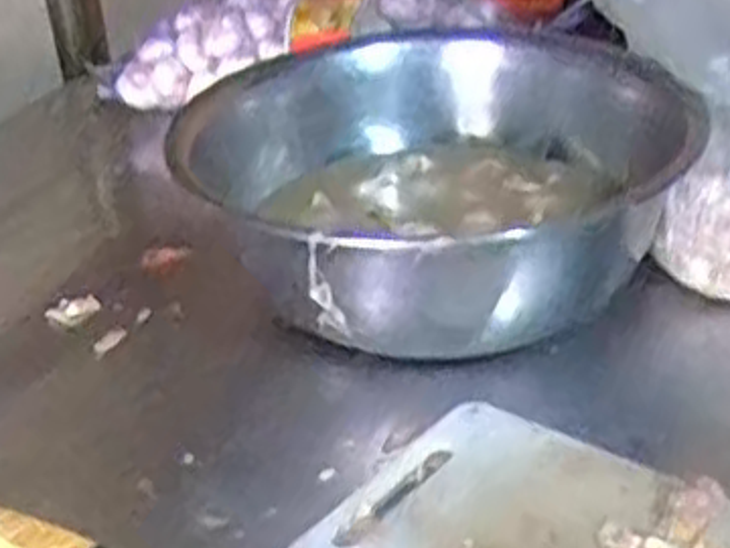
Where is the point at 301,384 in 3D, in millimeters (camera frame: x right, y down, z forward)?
(-52, 90, 969)

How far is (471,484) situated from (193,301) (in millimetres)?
305

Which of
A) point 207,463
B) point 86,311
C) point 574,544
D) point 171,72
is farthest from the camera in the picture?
point 171,72

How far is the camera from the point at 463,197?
3.626 ft

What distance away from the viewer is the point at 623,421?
0.942 metres

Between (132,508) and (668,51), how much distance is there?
0.598 metres

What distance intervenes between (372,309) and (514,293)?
10.8 cm

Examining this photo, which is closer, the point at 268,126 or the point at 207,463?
the point at 207,463

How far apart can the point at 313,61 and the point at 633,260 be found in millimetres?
335

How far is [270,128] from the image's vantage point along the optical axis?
1064mm

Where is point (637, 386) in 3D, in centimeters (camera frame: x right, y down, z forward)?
(21.7, 8.9, 93.9)

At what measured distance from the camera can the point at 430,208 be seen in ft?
3.653

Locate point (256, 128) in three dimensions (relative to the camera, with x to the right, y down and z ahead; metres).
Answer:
(-0.094, -0.126, 1.056)

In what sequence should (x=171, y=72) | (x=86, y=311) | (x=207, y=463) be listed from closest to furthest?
(x=207, y=463) < (x=86, y=311) < (x=171, y=72)

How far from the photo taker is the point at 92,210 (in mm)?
1383

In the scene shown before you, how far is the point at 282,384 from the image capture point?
970 millimetres

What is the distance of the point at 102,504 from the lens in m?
0.835

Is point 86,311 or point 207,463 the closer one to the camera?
point 207,463

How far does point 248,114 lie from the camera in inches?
41.37

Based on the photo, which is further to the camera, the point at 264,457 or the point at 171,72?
the point at 171,72

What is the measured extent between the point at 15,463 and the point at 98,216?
0.534m

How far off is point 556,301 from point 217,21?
64.7cm

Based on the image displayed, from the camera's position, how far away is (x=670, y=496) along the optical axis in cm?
79.5
